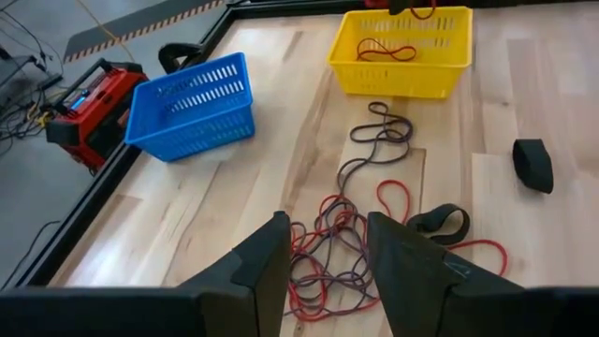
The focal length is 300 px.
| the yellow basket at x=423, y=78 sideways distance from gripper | 122 mm to the right |
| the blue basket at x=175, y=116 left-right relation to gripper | Left |
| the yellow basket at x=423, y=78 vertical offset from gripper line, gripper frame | 38 mm up |
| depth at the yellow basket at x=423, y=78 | 331 mm |
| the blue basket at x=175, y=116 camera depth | 430 mm |
